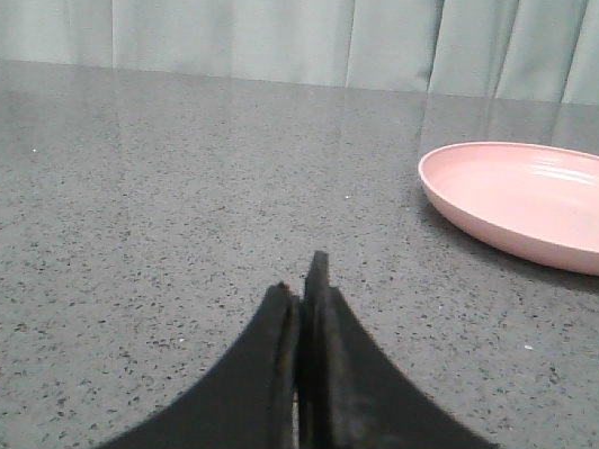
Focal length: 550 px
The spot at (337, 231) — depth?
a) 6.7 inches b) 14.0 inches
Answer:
b)
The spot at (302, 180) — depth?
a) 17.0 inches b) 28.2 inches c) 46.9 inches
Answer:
a)
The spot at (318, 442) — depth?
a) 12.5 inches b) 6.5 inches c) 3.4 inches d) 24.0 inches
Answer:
c)
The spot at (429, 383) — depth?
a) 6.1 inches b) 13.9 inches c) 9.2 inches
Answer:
c)
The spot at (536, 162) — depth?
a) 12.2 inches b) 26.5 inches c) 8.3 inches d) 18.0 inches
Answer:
d)
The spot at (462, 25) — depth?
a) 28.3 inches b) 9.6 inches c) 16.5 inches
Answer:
a)
